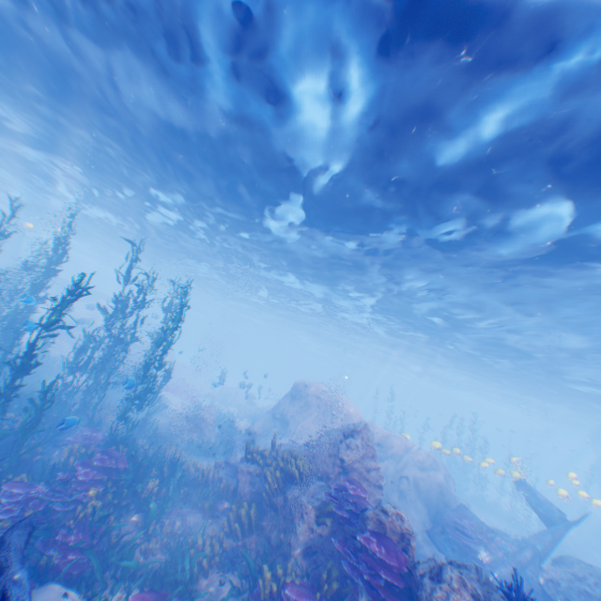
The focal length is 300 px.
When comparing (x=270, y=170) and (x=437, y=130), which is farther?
(x=270, y=170)

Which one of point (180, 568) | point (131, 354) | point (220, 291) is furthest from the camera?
point (220, 291)

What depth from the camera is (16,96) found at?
13641mm

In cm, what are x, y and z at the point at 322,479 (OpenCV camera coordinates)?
(73, 594, 998)

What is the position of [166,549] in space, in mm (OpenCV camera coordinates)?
(-3406, 6346, 7648)

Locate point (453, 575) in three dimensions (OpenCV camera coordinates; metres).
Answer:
(2.69, 4.85, 5.30)

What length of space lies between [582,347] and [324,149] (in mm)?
19275

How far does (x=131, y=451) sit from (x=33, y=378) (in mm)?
9776

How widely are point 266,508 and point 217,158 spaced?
13005mm

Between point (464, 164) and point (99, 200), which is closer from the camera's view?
point (464, 164)

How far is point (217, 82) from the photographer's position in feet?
29.6

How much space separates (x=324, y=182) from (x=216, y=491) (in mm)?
11973

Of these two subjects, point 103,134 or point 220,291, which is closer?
point 103,134

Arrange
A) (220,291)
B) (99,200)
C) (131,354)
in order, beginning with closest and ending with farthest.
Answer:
(99,200) < (131,354) < (220,291)

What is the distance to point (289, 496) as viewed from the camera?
862 centimetres

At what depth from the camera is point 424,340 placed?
2880cm

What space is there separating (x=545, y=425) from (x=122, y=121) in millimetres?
76079

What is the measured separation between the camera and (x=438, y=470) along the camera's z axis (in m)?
16.3

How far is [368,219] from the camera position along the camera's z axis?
13.0 metres

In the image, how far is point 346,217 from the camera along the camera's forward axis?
13.5 meters

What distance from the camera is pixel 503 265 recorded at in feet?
41.7

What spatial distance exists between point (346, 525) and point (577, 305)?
1406cm

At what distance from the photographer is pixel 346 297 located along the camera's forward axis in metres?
24.6
